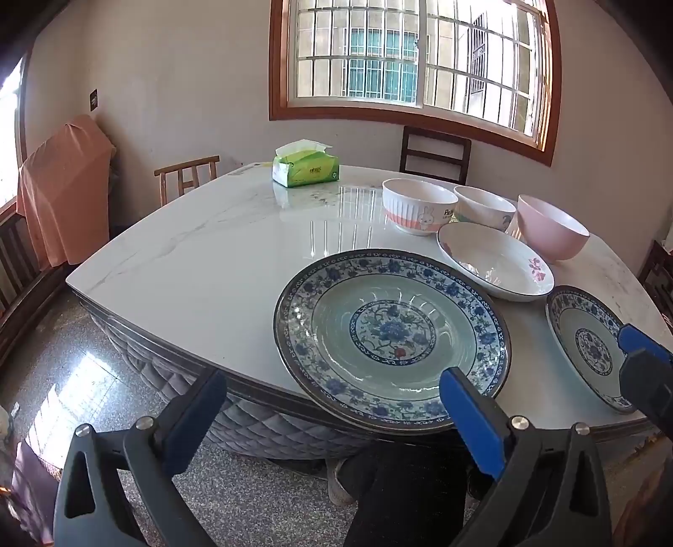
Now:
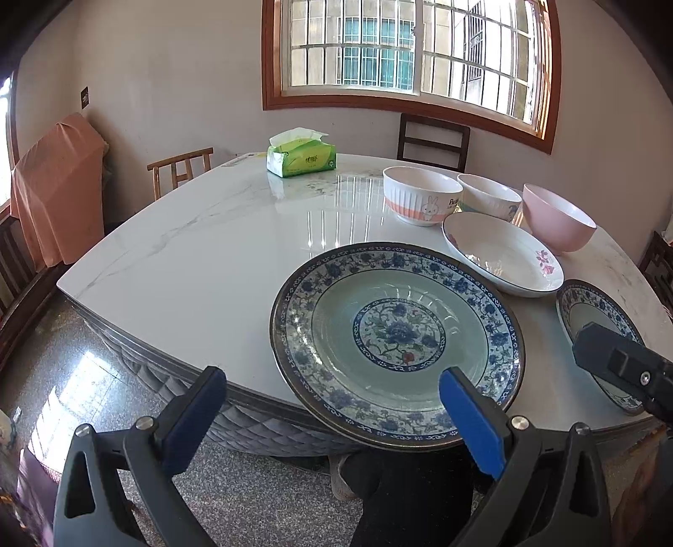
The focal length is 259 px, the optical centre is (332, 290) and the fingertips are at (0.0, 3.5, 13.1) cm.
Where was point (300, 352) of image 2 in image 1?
[300, 344]
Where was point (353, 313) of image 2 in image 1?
[350, 312]
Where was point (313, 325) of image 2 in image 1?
[313, 322]
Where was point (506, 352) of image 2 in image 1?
[493, 350]
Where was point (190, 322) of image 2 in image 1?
[198, 318]
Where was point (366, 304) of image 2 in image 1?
[362, 305]
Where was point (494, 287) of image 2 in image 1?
[484, 291]
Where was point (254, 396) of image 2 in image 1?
[256, 386]
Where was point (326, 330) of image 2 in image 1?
[325, 327]
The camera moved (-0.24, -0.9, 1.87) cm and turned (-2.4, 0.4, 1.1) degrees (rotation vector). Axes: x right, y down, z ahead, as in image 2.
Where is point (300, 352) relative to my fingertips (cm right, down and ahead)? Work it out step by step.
Match in image 1: (300, 344)
Lens distortion: small
With the camera's turn undone = (300, 344) rotated by (2.4, -0.4, -1.1) degrees = (299, 333)
Disparity in y = 333 - 352 = -19 px
Pixels from centre = 333 - 290 = 43 px
Depth = (focal length · move down - pixels from centre · move ahead) / disparity = (259 · (-0.9) - 43 · 1.87) / (-19) = (-233.1 - 80.41) / (-19) = -313.51 / (-19) = 16.5 cm
Right of the camera = (x - centre x) · depth / focal length = (300 - 332) · 16.5 / 259 = -2.0 cm
Down from the camera = (y - centre y) · depth / focal length = (352 - 290) · 16.5 / 259 = 3.9 cm
From the fingertips = (right, down, depth) - fingertips = (-2.0, 3.9, 16.5) - (0.0, 3.5, 13.1) = (-2.0, 0.4, 3.4) cm
Would closing now pinch that exact spot? no
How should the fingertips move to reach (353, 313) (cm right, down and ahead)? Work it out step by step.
Match in image 1: (350, 312)
Lens distortion: small
With the camera's turn undone = (350, 312) rotated by (2.4, -0.4, -1.1) degrees = (348, 301)
Disparity in y = 301 - 313 = -12 px
Pixels from centre = 301 - 290 = 11 px
Depth = (focal length · move down - pixels from centre · move ahead) / disparity = (259 · (-0.9) - 11 · 1.87) / (-12) = (-233.1 - 20.57) / (-12) = -253.67 / (-12) = 21.1 cm
Right of the camera = (x - centre x) · depth / focal length = (353 - 332) · 21.1 / 259 = 1.7 cm
Down from the camera = (y - centre y) · depth / focal length = (313 - 290) · 21.1 / 259 = 1.9 cm
From the fingertips = (right, down, depth) - fingertips = (1.7, 1.9, 21.1) - (0.0, 3.5, 13.1) = (1.7, -1.6, 8.0) cm
Would closing now pinch that exact spot? no
